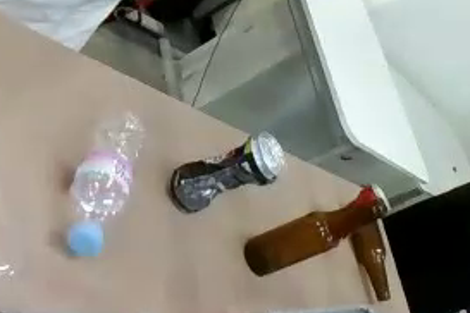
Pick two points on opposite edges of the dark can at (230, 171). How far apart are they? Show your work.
Actual size ≈ 13.7 cm
Edges: (170, 196), (280, 151)
Size in pixels = √((280 − 170)² + (196 − 151)²) = 119 px
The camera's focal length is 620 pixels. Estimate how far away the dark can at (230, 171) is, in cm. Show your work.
Distance = focal length × actual size ÷ size in pixels = 620 × 13.7 ÷ 119 = 71.4 cm
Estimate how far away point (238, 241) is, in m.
0.797
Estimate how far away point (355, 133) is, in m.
1.452
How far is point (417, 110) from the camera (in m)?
2.762
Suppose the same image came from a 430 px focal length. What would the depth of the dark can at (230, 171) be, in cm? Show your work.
Distance = focal length × actual size ÷ size in pixels = 430 × 13.7 ÷ 119 = 49.5 cm
